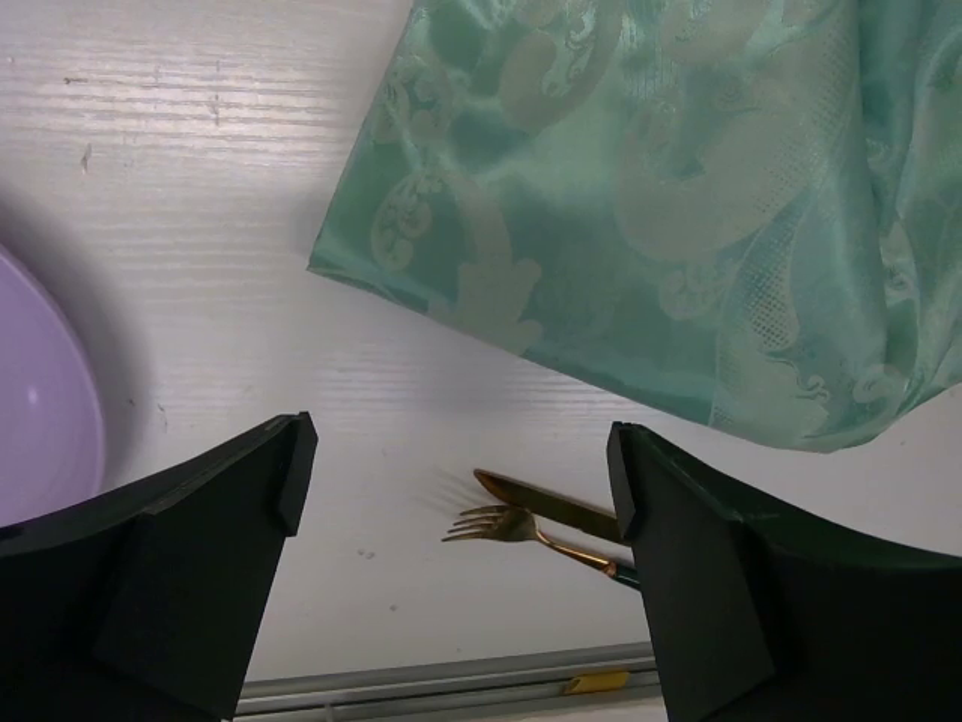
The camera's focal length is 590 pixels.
<question>How far ahead along the tool axis is the utensil @ (x=549, y=504) from the TCP? Answer in metres. A rough figure will do. Answer in JSON.</question>
<answer>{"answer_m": 0.06}</answer>
<question>Before grasping the gold fork, should you move the gripper right? Answer in JSON.</question>
<answer>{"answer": true}</answer>
<question>Follow the gripper's pointing line: does it get within 0.04 meters of the mint-green patterned cloth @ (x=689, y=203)? Answer in JSON.</question>
<answer>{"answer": false}</answer>
<question>Does the end effector need a leftward or rightward shift to align with the utensil @ (x=549, y=504)? Answer in JSON.</question>
<answer>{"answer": "right"}</answer>
